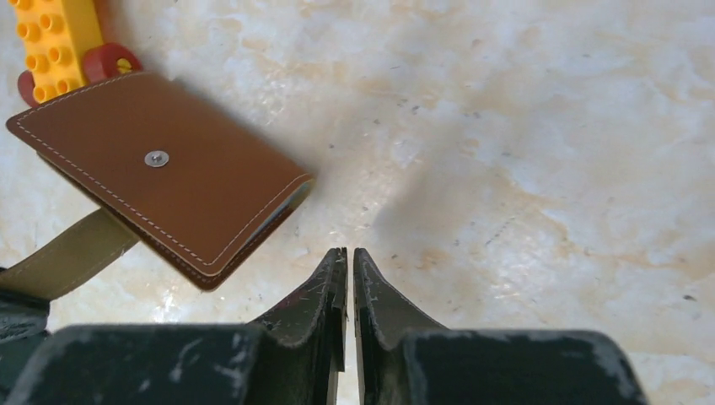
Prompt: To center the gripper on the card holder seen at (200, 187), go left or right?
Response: left

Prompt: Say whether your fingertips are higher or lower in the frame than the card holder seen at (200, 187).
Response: In the frame, the fingertips appear lower than the card holder seen at (200, 187).

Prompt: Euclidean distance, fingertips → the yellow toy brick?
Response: My estimate: 0.186 metres.

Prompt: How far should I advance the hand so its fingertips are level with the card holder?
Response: Close to 0.022 metres.

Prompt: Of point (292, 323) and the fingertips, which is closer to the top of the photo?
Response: The fingertips are nearer the top of the photo than point (292, 323).

